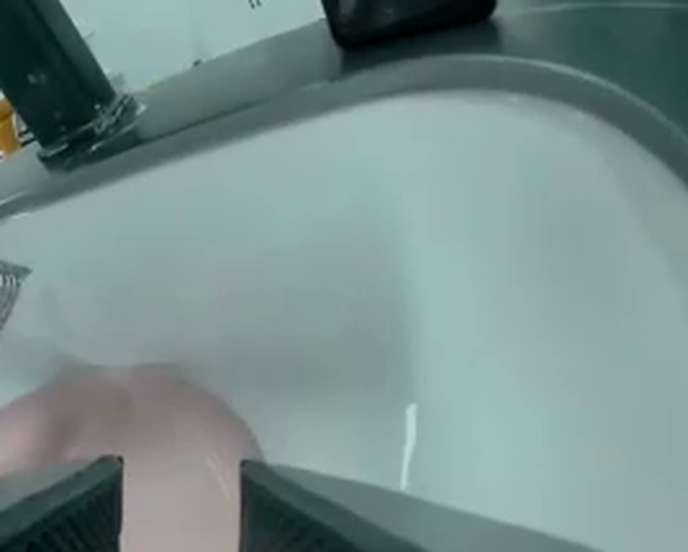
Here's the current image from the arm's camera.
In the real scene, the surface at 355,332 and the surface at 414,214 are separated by 5.7 centimetres, point to point.
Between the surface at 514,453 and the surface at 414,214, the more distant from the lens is the surface at 414,214.
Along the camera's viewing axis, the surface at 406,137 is 15.1 centimetres out.
